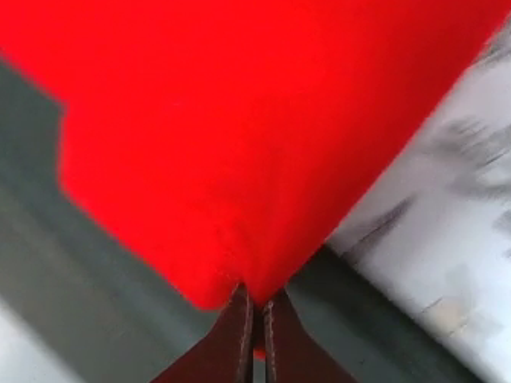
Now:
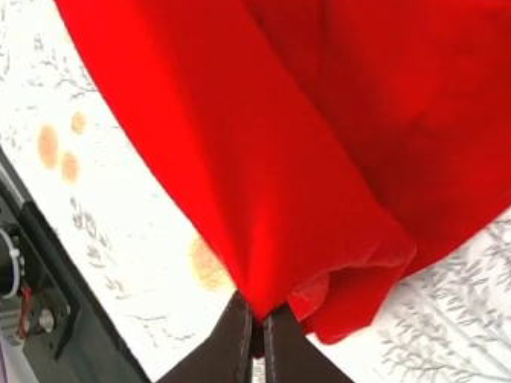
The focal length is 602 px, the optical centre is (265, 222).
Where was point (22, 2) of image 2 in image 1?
out of view
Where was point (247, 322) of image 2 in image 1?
on the gripper
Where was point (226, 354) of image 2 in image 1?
on the gripper
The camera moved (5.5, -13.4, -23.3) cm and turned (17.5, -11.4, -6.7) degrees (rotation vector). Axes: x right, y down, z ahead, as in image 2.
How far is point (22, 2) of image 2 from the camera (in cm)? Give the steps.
Match in image 1: out of view, so can't triangulate
Depth ≈ 51.3 cm
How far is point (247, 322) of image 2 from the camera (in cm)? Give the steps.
Match in image 1: it moves with the camera, so can't triangulate
Depth ≈ 11.8 cm
